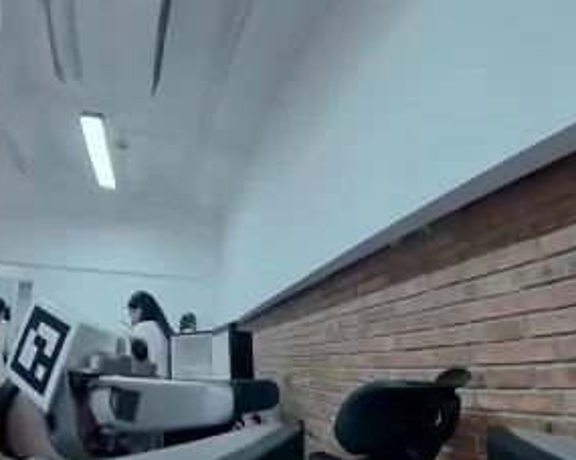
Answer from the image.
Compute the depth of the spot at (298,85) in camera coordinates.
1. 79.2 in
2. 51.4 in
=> 1.
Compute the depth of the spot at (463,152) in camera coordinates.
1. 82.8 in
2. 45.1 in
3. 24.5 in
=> 3.
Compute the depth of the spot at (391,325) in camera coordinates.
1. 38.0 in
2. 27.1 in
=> 1.
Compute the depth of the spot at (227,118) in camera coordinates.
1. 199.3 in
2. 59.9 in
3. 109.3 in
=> 3.
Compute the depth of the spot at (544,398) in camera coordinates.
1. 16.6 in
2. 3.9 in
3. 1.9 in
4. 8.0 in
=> 1.
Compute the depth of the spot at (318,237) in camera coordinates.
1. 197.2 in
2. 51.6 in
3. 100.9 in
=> 2.
